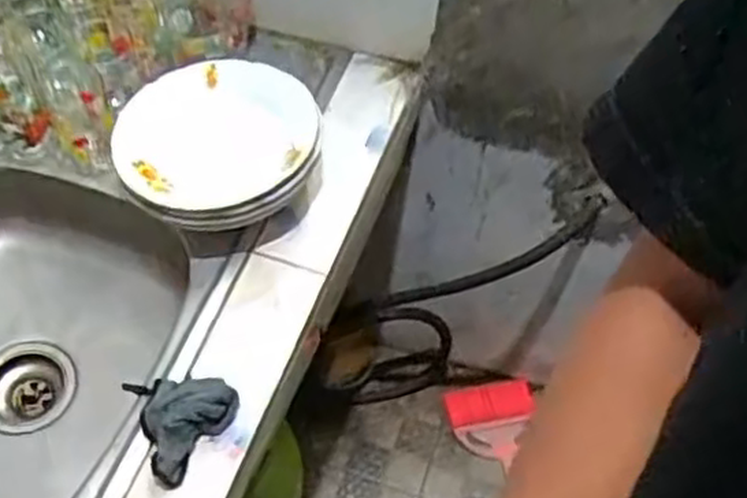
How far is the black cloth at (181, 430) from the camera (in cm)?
71.4
